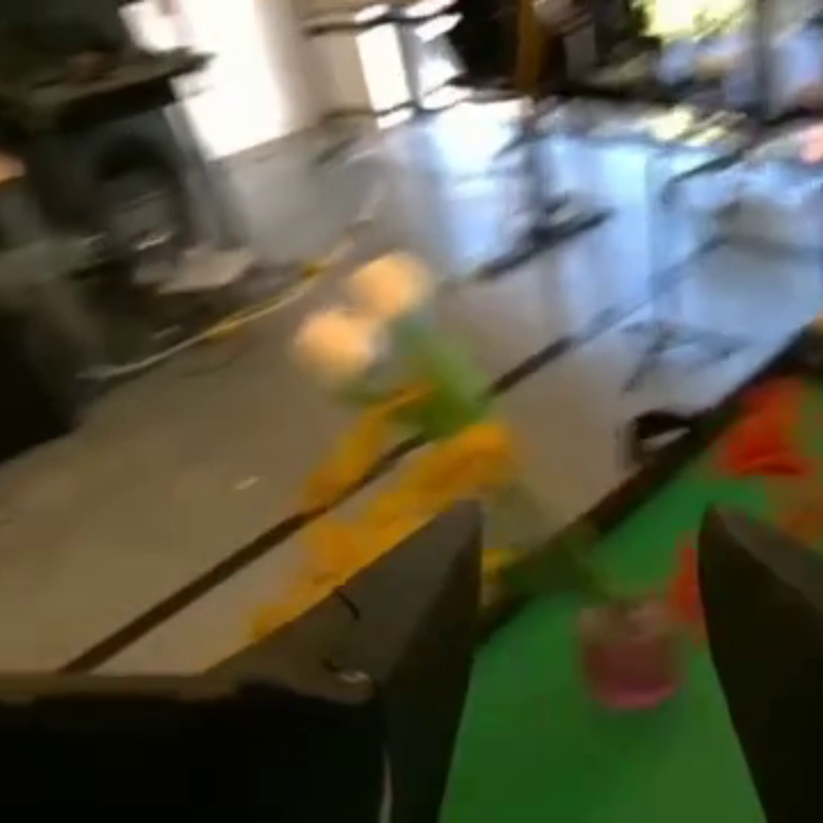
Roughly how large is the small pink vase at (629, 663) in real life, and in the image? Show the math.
True size ≈ 6.9 cm
Edges: (624, 601), (634, 708)
Size in pixels = sqrt((634 - 624)^2 + (708 - 601)^2) = 107 px
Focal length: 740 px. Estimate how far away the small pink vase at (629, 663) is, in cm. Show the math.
Distance from the camera = focal length * true size / size in pixels = 740 * 6.9 / 107 = 47.7 cm
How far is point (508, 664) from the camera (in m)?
0.540
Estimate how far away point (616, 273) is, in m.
3.116
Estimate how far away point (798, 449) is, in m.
0.686
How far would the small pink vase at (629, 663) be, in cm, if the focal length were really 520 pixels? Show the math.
Distance from the camera = focal length * true size / size in pixels = 520 * 6.9 / 107 = 33.5 cm
